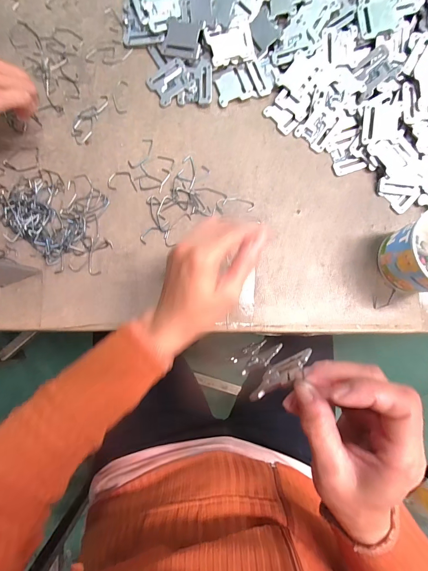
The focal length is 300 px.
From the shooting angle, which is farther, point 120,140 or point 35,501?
point 120,140

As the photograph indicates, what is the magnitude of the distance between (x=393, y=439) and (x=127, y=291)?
0.927 ft

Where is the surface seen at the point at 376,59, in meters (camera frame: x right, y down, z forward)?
(0.203, -0.282, 0.369)

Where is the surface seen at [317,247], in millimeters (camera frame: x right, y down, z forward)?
(128, -47, 367)

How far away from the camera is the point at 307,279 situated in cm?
36.1

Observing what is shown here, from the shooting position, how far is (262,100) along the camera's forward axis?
0.38 metres

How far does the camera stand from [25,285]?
340 mm

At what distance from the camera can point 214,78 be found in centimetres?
37.8

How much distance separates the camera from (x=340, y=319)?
35.7cm

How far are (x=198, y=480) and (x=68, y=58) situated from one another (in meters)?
0.53

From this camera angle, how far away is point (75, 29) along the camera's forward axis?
1.262 feet

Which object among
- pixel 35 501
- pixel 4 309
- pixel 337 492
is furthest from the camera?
pixel 4 309

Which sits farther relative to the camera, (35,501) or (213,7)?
(213,7)

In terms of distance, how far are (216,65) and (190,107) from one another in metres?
0.06

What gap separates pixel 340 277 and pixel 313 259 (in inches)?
1.57

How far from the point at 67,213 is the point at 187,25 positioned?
27.7 cm

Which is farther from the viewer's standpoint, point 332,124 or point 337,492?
point 332,124

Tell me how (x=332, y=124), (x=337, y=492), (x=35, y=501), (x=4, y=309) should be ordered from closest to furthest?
(x=337, y=492) → (x=35, y=501) → (x=4, y=309) → (x=332, y=124)

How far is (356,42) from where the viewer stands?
1.223 feet

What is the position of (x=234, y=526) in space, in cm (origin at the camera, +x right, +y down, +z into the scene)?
(1.9, 22.7, 27.9)

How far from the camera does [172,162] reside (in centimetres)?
36.8

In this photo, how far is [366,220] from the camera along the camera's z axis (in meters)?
0.38

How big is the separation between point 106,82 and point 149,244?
0.719ft
